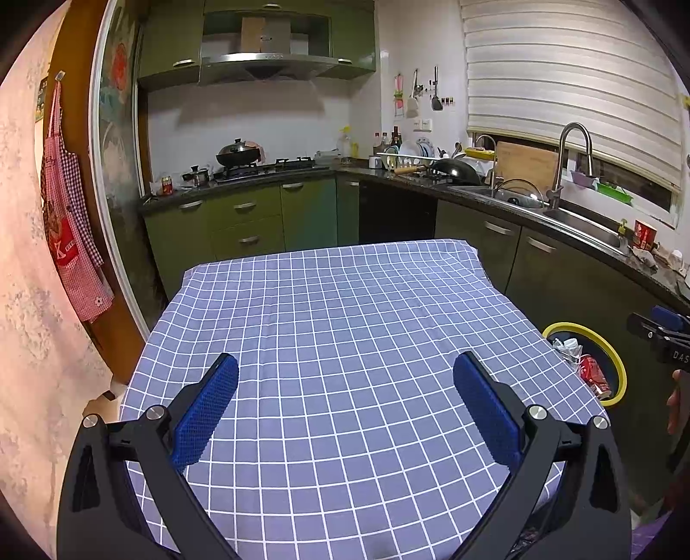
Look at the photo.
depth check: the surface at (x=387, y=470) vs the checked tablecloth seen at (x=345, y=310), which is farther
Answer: checked tablecloth seen at (x=345, y=310)
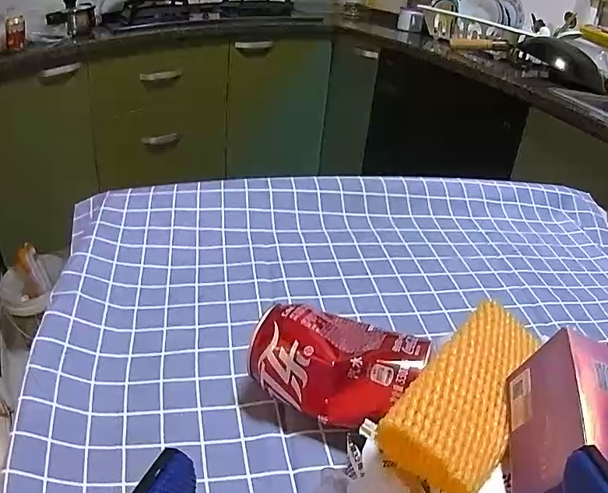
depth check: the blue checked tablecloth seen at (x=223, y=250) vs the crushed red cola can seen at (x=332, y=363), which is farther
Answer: blue checked tablecloth
